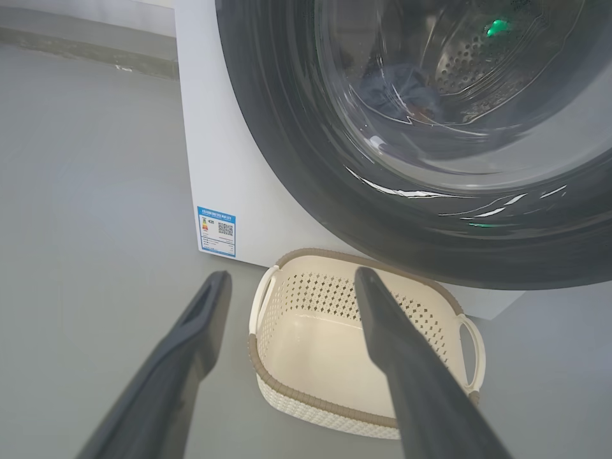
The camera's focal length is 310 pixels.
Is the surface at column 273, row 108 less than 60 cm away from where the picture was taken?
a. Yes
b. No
a
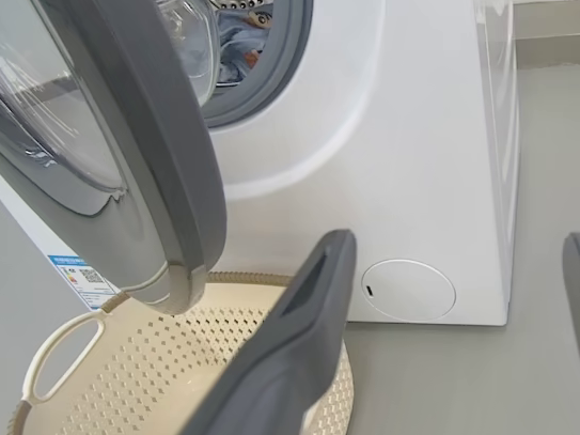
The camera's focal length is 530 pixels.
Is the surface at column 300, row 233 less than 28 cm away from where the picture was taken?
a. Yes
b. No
b
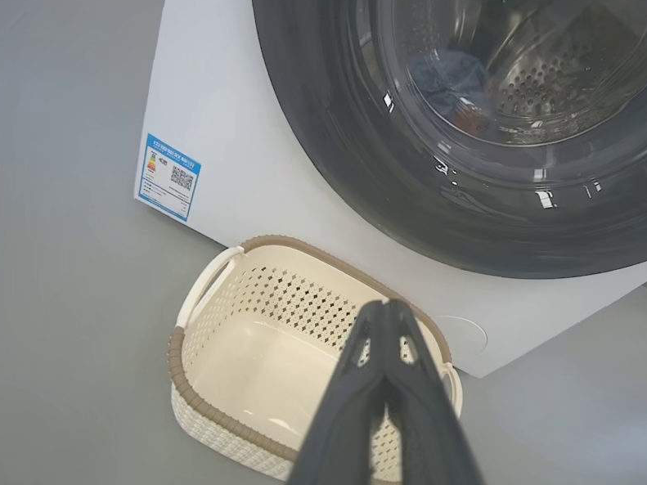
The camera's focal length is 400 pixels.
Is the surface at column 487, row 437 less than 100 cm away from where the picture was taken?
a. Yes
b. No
a
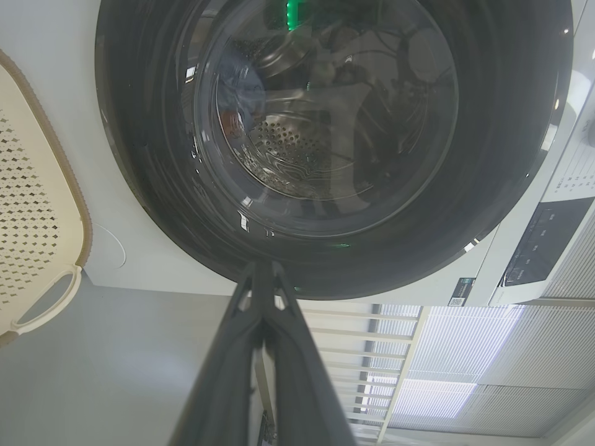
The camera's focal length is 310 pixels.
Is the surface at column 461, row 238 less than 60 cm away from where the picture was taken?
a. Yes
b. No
a
